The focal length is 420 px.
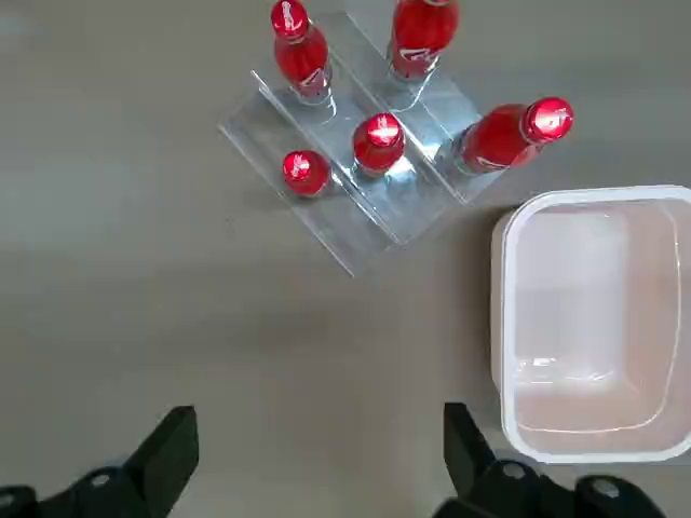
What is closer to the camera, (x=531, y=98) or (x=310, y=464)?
(x=531, y=98)

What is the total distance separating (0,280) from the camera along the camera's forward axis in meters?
0.66

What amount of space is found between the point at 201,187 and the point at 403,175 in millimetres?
299

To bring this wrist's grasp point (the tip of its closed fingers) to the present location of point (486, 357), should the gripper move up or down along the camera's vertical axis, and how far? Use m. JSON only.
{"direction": "down", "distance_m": 0.094}

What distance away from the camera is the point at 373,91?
586 mm

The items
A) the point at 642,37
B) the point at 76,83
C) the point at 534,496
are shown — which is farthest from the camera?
the point at 76,83

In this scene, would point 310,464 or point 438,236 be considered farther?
point 310,464

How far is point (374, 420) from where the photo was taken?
2.171ft

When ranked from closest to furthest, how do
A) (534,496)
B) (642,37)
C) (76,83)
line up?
(534,496)
(642,37)
(76,83)

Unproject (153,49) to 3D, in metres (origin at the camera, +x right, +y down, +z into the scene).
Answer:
(-0.276, -0.303, 0.593)

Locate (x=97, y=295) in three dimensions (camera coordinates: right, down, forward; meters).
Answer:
(-0.392, 0.054, 0.653)

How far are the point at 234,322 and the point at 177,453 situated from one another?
54.2cm

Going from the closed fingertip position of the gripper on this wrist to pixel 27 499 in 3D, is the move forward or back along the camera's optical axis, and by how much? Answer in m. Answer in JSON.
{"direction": "back", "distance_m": 0.063}

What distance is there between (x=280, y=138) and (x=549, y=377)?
54.0 cm

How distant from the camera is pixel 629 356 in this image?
2.005 feet

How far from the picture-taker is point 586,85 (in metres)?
0.57

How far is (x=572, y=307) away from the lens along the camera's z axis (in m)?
0.62

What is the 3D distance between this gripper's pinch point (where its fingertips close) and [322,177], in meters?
0.33

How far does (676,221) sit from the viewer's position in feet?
1.65

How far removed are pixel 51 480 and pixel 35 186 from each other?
49.5 centimetres

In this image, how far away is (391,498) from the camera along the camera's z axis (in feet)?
2.23

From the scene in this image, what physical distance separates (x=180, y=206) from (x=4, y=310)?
0.34 meters

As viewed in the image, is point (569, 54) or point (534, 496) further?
point (569, 54)

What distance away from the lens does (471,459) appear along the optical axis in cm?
10.5

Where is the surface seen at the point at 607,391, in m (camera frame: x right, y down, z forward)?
(0.391, 0.196, 0.622)

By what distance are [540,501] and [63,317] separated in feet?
2.48

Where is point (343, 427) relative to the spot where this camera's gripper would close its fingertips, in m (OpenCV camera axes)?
(0.004, 0.212, 0.510)
